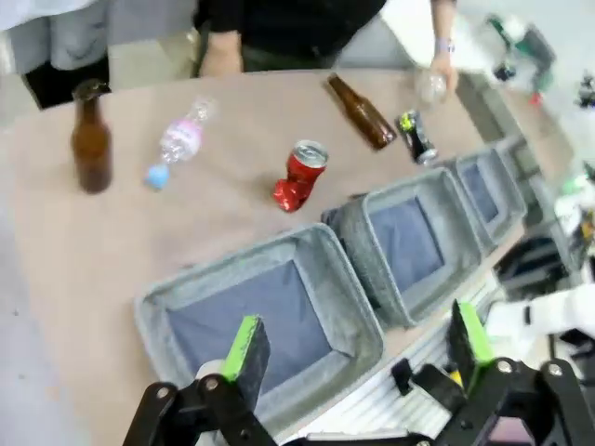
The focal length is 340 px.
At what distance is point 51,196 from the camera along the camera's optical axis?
38.6cm

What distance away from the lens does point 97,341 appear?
363 mm

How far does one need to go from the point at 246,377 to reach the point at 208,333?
34.6 centimetres

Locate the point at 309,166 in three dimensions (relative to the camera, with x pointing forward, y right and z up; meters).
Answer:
(0.444, 0.015, 0.082)

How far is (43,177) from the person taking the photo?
0.39 metres

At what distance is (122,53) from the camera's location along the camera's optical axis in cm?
152.9

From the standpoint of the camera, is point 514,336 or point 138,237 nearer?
point 138,237

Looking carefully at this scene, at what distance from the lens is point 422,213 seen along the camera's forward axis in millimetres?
685

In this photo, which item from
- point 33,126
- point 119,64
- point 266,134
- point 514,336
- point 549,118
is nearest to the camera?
point 33,126

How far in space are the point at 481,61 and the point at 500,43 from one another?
14.34 inches

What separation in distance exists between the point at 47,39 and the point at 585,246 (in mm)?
2666

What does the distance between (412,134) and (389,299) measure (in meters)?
0.44

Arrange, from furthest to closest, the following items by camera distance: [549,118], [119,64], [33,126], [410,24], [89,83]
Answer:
1. [549,118]
2. [119,64]
3. [410,24]
4. [33,126]
5. [89,83]

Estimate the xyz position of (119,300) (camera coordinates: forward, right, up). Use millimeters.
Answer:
(394, -234, -95)

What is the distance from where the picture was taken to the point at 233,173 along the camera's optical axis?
1.737ft

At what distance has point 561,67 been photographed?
1864 mm

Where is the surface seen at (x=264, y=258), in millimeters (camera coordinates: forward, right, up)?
(489, -48, -45)

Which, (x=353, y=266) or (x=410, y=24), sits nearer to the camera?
(x=353, y=266)

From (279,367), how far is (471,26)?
233.7 cm

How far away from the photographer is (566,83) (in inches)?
74.14

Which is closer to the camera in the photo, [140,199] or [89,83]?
[89,83]

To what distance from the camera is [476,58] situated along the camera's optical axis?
1.51 meters

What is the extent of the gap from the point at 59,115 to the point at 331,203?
0.49m
